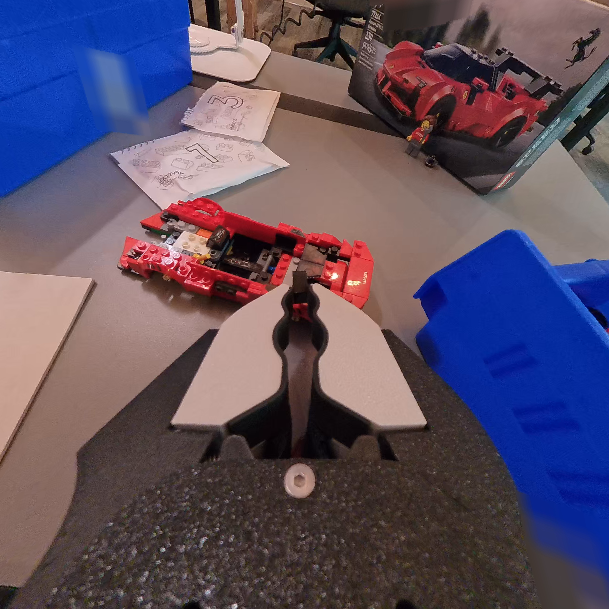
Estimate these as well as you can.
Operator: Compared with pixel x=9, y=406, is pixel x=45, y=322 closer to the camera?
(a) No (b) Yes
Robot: a
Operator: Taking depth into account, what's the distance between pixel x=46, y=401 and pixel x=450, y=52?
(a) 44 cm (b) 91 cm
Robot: a
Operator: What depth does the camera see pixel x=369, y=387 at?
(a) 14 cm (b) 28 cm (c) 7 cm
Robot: c
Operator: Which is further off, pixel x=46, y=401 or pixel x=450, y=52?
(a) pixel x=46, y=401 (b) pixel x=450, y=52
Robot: b
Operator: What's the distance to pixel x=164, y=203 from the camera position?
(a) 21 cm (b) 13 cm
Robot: a
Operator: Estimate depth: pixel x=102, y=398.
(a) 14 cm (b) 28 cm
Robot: a
